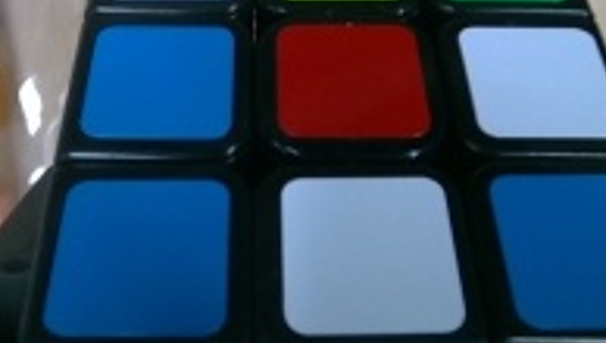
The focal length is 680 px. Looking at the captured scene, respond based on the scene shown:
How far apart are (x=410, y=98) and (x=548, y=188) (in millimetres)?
17

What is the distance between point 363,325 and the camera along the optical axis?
0.063 m

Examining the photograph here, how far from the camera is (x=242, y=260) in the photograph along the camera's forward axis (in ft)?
0.214

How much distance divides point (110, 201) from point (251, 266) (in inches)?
0.62

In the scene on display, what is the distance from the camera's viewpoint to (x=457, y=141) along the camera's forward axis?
75 millimetres

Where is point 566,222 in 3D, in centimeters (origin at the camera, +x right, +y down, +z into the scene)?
(2.6, 0.5, 7.0)

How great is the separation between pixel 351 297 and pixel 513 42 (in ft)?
0.125

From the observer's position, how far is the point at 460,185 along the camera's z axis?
7.4 centimetres

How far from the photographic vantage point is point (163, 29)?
0.261ft

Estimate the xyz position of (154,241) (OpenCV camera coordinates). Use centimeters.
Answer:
(-1.4, 0.7, 6.6)

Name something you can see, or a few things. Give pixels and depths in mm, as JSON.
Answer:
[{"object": "cube", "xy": [367, 144], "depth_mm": 73}]

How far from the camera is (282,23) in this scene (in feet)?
0.268

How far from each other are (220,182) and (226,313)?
1.4cm

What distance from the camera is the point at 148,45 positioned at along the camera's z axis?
78 millimetres

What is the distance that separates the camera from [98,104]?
73mm
